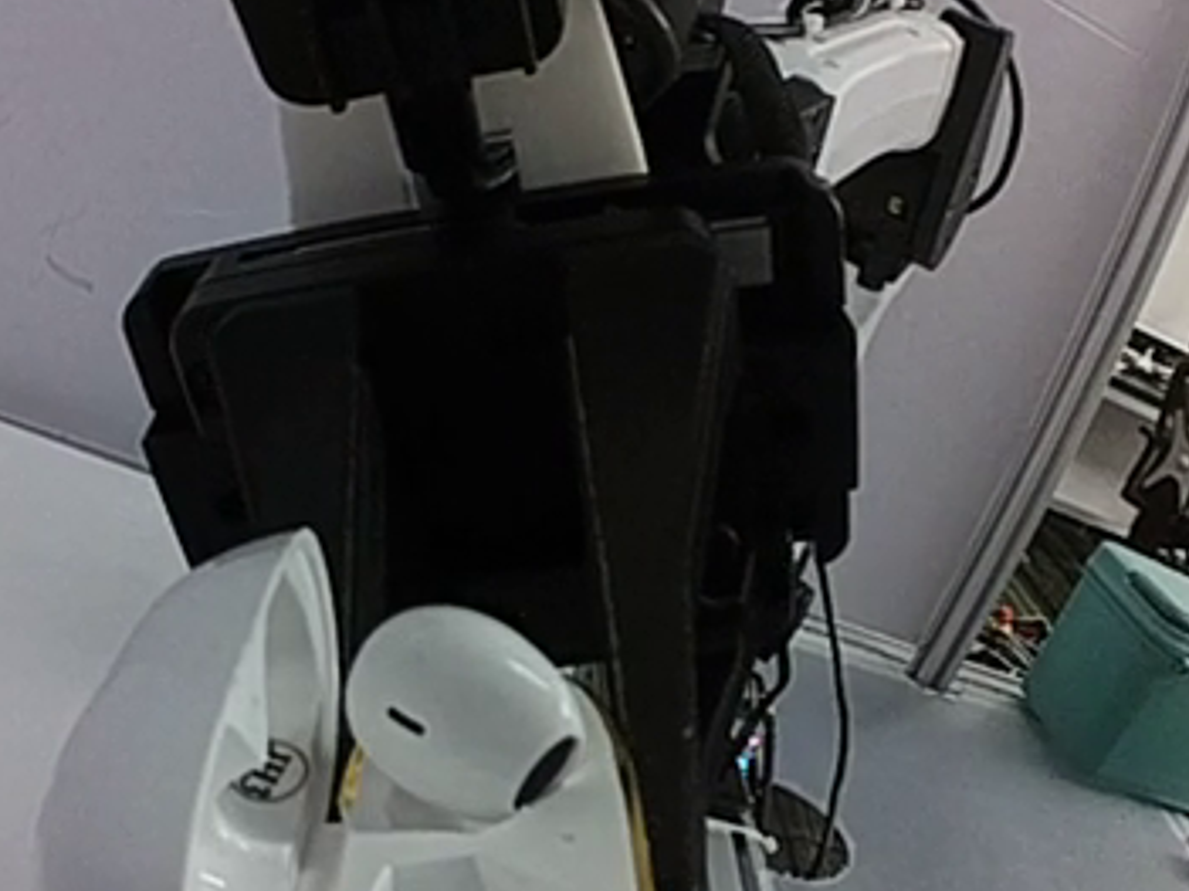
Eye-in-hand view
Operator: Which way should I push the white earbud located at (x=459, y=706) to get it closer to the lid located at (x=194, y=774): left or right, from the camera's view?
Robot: Left
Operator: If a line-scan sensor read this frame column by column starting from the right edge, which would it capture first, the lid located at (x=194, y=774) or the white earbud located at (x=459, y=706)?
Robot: The white earbud
